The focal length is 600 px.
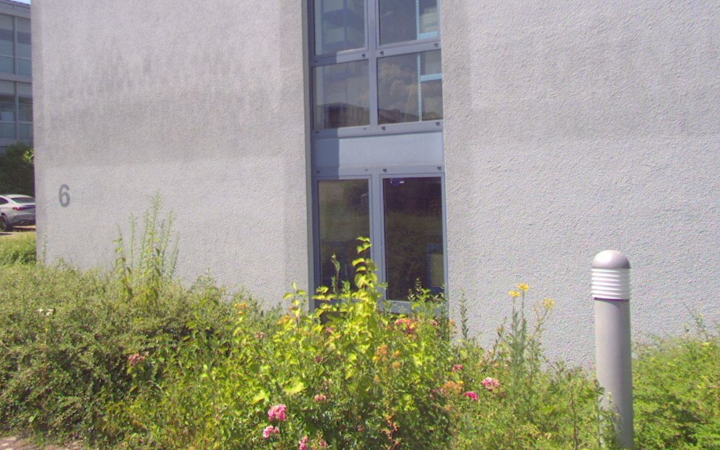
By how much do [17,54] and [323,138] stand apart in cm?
3088

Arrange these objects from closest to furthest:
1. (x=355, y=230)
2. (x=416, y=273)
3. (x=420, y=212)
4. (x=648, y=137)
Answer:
(x=648, y=137)
(x=355, y=230)
(x=416, y=273)
(x=420, y=212)

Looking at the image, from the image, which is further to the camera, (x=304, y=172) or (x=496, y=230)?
(x=304, y=172)

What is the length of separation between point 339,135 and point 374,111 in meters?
0.57

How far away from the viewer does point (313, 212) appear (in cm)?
819

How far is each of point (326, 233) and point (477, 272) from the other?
231cm

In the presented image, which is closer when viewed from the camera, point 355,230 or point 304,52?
point 304,52

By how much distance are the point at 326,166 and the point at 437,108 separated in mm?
1632

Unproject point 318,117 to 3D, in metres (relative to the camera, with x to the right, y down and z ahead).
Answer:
(-0.58, -1.46, 8.40)

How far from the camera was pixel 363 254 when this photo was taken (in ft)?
34.0

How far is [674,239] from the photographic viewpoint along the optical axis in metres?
6.49

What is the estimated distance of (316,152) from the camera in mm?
8190

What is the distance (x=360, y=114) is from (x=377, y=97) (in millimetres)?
659

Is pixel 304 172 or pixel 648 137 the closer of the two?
pixel 648 137

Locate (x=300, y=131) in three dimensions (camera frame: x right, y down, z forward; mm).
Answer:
(-789, -1225, 8056)

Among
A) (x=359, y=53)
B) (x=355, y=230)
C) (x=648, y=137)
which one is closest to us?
(x=648, y=137)

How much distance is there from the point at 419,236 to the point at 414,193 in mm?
1165

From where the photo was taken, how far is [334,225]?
8.85 meters

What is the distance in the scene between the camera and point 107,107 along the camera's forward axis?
31.3ft

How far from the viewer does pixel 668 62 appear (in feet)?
20.8

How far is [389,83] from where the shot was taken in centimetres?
873

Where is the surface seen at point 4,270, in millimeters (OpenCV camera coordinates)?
(-4305, 558, 6935)

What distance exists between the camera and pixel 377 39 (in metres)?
7.71
